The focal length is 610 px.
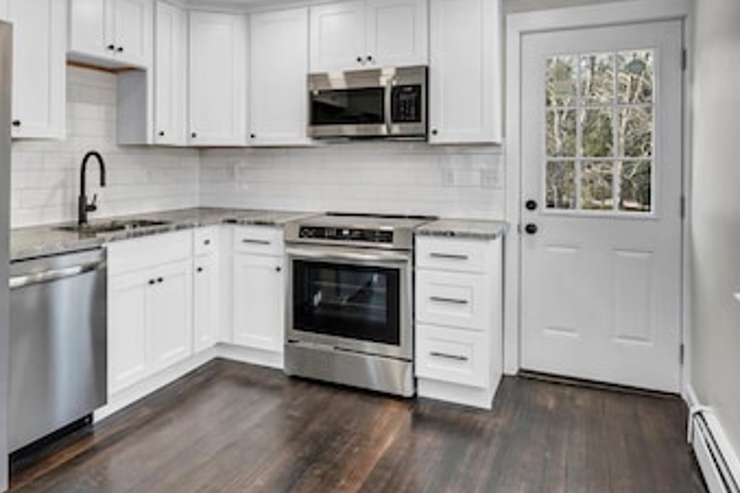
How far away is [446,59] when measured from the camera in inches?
141

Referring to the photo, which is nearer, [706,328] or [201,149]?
[706,328]

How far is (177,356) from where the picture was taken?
354 centimetres

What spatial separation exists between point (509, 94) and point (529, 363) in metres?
1.62

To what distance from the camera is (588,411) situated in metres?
3.50

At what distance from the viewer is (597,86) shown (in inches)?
144

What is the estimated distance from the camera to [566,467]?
9.47ft

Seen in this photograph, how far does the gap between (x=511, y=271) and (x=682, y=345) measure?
94cm

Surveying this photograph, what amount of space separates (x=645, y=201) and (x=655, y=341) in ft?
2.54

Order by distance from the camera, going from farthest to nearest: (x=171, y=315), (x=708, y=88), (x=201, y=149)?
(x=201, y=149), (x=171, y=315), (x=708, y=88)

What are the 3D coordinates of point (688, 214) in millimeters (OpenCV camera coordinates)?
(1665, -196, 3532)

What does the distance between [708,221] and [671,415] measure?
3.58ft

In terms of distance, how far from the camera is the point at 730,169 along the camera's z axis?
8.34ft

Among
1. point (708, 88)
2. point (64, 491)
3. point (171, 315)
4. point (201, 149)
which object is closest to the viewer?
point (64, 491)

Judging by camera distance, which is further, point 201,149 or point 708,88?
point 201,149

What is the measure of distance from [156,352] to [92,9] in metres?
1.91

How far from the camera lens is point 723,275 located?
2.74m

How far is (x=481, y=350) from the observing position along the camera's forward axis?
3.41m

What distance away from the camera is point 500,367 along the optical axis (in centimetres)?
391

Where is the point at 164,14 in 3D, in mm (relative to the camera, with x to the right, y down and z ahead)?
(-1317, -1490, 3639)

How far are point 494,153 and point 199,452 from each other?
7.83ft

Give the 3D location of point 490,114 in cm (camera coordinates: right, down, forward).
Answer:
(67, -77, 356)

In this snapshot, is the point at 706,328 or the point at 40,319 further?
the point at 706,328
